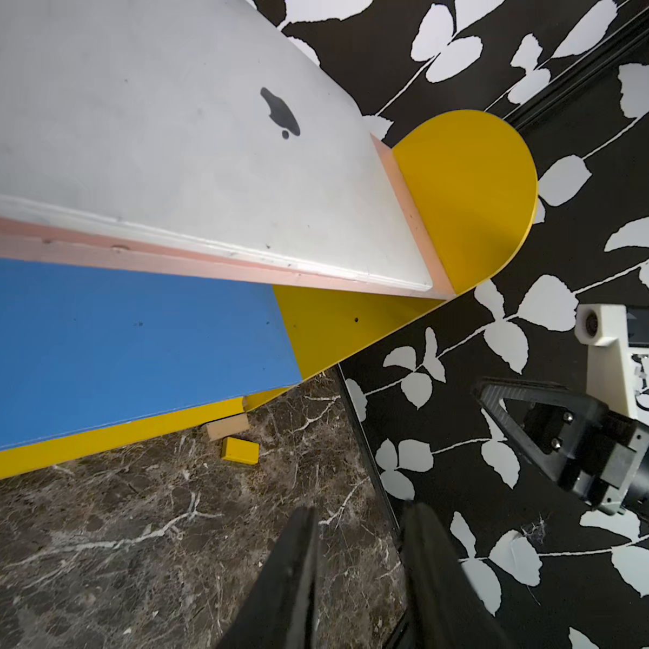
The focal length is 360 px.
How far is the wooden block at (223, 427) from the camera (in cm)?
56.2
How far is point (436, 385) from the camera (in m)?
0.830
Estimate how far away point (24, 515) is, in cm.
36.9
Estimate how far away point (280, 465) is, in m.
0.635
